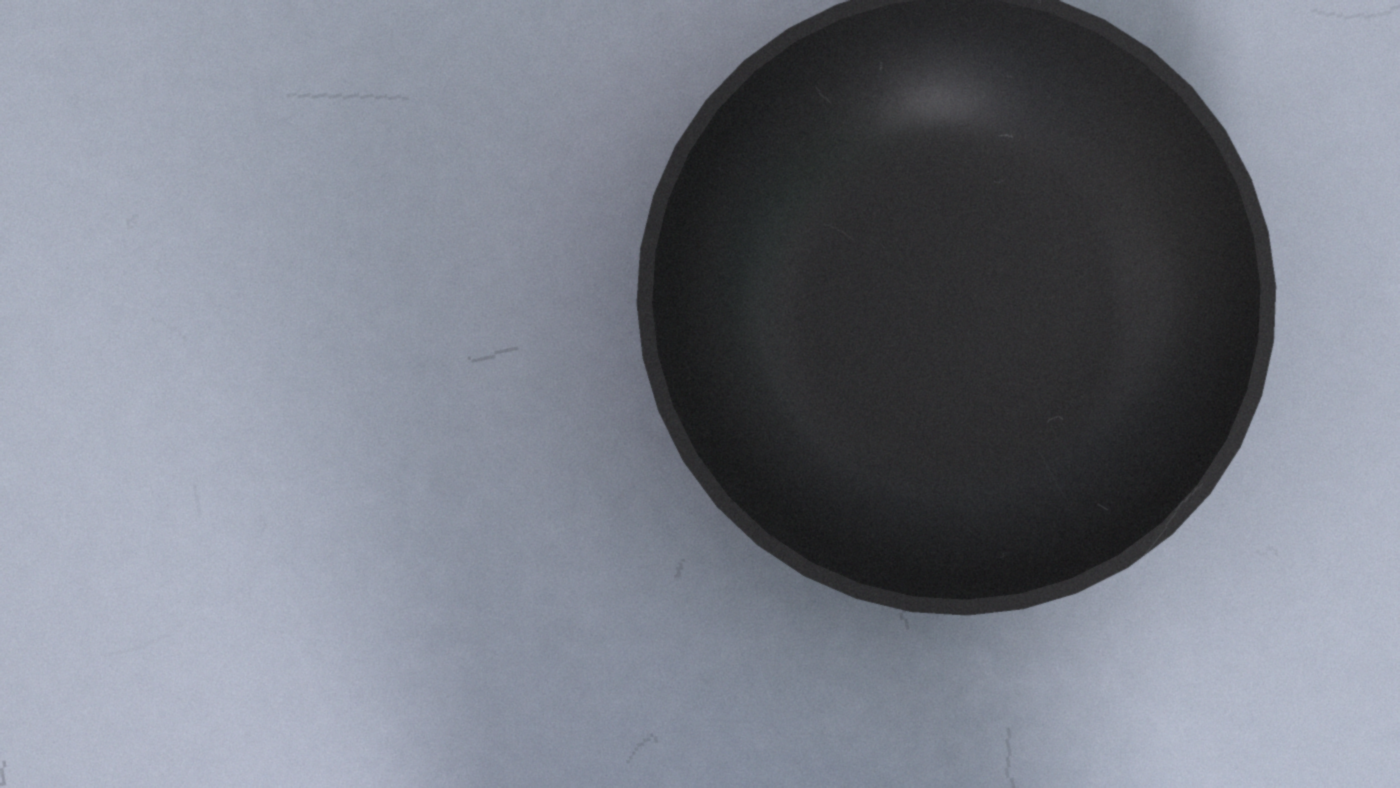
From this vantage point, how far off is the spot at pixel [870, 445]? About 52.6 cm.
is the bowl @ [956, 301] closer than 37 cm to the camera No.
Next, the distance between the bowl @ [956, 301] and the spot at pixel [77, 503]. About 18.1 cm.
